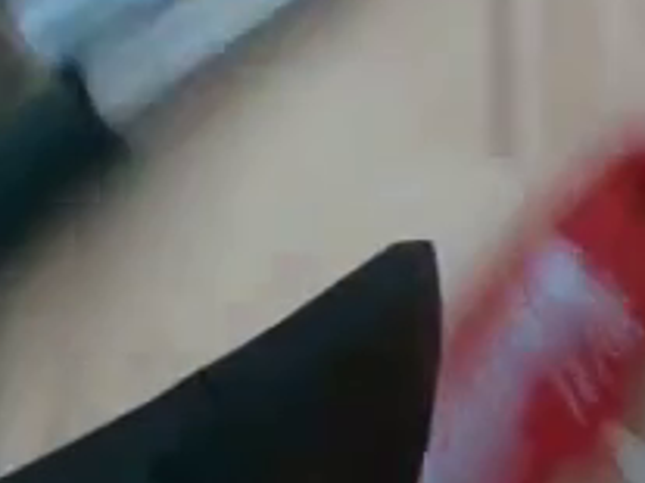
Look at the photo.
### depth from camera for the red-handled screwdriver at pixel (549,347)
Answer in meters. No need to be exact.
0.13

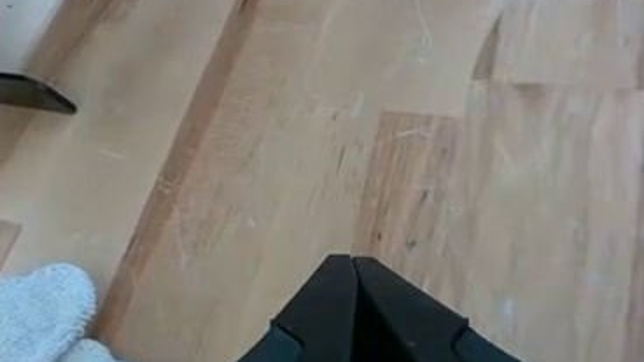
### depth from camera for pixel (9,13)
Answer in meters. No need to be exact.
0.24

